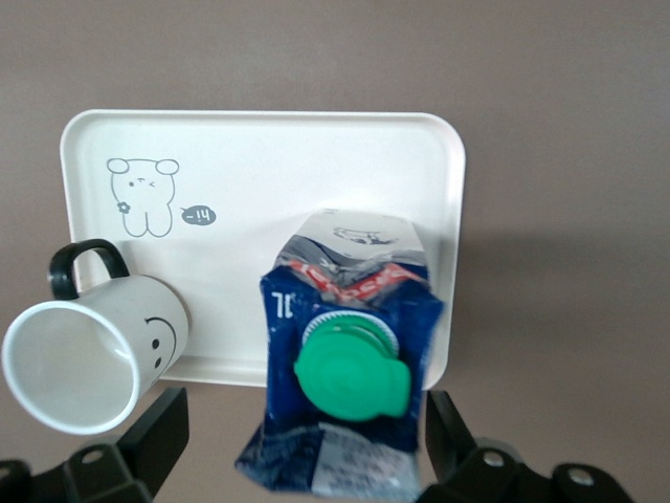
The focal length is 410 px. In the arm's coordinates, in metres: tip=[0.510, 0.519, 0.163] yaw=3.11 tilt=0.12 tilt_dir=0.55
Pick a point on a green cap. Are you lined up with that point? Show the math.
Green cap: at (352, 376)
Where the gripper would land: (311, 400)
Gap right in the image: about 0.019 m
Gap up in the image: about 0.029 m
Image right, in the arm's axes = (cos(yaw), sin(yaw)) = (cos(3.11), sin(3.11)) = (-1.000, 0.032)
Image up, in the arm's axes = (-sin(yaw), cos(yaw)) = (-0.032, -1.000)
Move = gap right * image right + gap up * image up = 0.019 * (-1.000, 0.032) + 0.029 * (-0.032, -1.000) = (-0.020, -0.028) m
Target = tip + move = (0.510, 0.519) + (-0.020, -0.028) = (0.490, 0.491) m
Distance to move = sqrt((-0.020)^2 + (-0.028)^2) = 0.034 m
Lined up (within 0.02 m)? 0.034 >= 0.02, so no
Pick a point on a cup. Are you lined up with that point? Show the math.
Cup: at (85, 353)
Where the gripper would land: (311, 400)
Gap right in the image: about -0.200 m
Gap up in the image: about -0.044 m, ignoring height (the point only appears above the landing spot because of the viewpoint)
Image right, in the arm's axes = (cos(yaw), sin(yaw)) = (cos(3.11), sin(3.11)) = (-1.000, 0.032)
Image up, in the arm's axes = (-sin(yaw), cos(yaw)) = (-0.032, -1.000)
Move = gap right * image right + gap up * image up = -0.200 * (-1.000, 0.032) + (-0.044) * (-0.032, -1.000) = (0.201, 0.038) m
Target = tip + move = (0.510, 0.519) + (0.201, 0.038) = (0.711, 0.557) m
Distance to move = sqrt(0.201^2 + 0.038^2) = 0.205 m
Lined up (within 0.02 m)? 0.205 >= 0.02, so no
